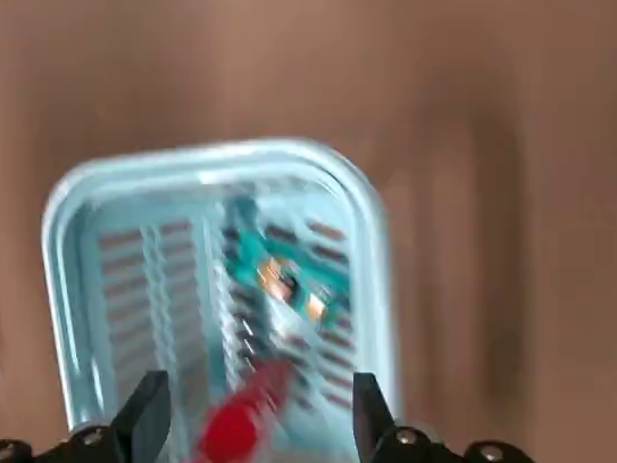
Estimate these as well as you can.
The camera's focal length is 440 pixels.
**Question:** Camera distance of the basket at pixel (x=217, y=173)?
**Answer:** ~26.4 cm

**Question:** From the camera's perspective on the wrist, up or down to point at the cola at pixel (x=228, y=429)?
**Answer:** Down

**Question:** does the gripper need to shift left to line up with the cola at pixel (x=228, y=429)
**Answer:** Yes

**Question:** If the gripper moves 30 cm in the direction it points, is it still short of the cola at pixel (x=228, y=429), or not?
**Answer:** No

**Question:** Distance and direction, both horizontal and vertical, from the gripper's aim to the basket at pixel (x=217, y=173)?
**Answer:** Left: 3.3 cm / up: 7.6 cm

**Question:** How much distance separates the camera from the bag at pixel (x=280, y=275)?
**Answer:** ~44.7 cm

